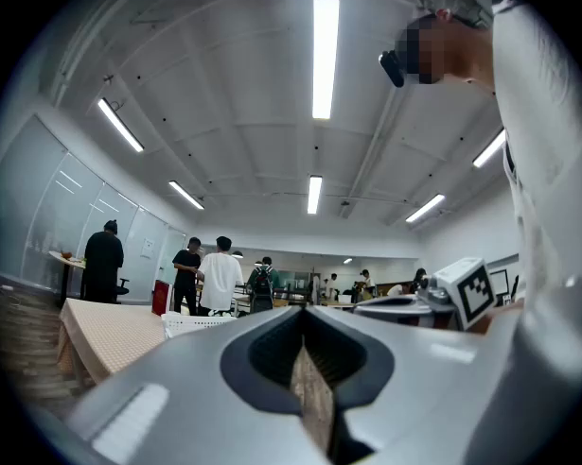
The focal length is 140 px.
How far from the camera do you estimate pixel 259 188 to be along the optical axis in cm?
391.5

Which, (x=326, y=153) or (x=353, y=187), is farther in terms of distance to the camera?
(x=353, y=187)

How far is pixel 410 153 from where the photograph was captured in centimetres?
202.6

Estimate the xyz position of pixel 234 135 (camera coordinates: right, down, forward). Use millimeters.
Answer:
(-1112, -1876, 2373)

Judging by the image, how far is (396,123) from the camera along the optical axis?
58.71 inches

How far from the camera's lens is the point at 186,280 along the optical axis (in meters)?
2.276

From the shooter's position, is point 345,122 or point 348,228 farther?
point 348,228

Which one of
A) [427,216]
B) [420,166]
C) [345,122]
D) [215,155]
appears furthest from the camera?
[427,216]

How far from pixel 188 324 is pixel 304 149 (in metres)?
2.917

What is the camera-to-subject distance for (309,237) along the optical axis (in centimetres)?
421.3

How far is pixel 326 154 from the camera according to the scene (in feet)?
8.530

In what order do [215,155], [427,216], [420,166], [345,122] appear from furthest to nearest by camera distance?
[427,216] → [215,155] → [420,166] → [345,122]

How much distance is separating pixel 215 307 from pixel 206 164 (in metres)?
3.372

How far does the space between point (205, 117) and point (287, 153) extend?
5.781 feet

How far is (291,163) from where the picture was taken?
10.118 feet

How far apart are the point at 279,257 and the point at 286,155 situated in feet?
11.374

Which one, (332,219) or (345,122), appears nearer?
(345,122)

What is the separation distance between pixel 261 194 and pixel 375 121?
253.0 centimetres

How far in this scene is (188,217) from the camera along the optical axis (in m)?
4.299

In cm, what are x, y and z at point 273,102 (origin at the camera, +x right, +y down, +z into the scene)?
(-31.1, -209.1, 182.7)

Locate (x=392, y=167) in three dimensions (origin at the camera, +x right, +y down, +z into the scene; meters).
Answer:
(2.113, -1.380, 2.456)

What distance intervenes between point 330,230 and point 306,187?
1541 mm

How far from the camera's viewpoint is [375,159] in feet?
7.620
